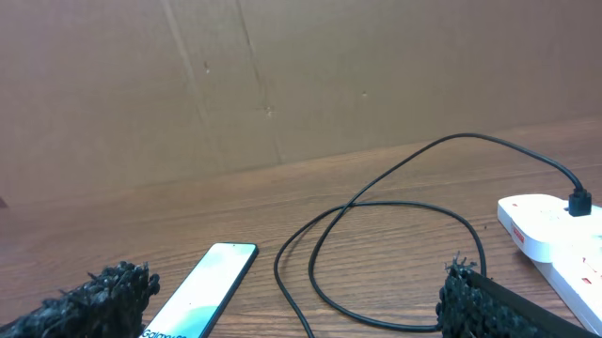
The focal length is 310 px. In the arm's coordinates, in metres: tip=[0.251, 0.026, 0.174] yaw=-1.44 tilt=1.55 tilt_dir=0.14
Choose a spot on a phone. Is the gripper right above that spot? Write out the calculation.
Phone: at (184, 319)
Spot straight below the gripper: below the image
Gap right in the image ≈ -0.171 m
Gap up in the image ≈ 0.152 m
Image right, in the arm's axes = (cos(yaw), sin(yaw)) = (cos(-1.44), sin(-1.44)) = (0.130, -0.991)
Image up, in the arm's axes = (-sin(yaw), cos(yaw)) = (0.991, 0.130)
Move = gap right × image right + gap up × image up = -0.171 × (0.130, -0.991) + 0.152 × (0.991, 0.130) = (0.128, 0.189) m
Goal = tip + move = (0.251, 0.026) + (0.128, 0.189) = (0.379, 0.215) m
Distance to move = √(0.128² + 0.189²) = 0.228 m
Lined up (within 0.02 m)? 0.228 ≥ 0.02, so no
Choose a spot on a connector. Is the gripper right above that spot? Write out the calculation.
Connector: at (579, 198)
Spot straight below the gripper: below the image
Gap right in the image ≈ 0.215 m
Gap up in the image ≈ 0.150 m
Image right, in the arm's axes = (cos(yaw), sin(yaw)) = (cos(-1.44), sin(-1.44)) = (0.130, -0.991)
Image up, in the arm's axes = (-sin(yaw), cos(yaw)) = (0.991, 0.130)
Move = gap right × image right + gap up × image up = 0.215 × (0.130, -0.991) + 0.150 × (0.991, 0.130) = (0.177, -0.194) m
Goal = tip + move = (0.251, 0.026) + (0.177, -0.194) = (0.428, -0.168) m
Distance to move = √(0.177² + (-0.194)²) = 0.263 m
Lined up (within 0.02 m)? 0.263 ≥ 0.02, so no
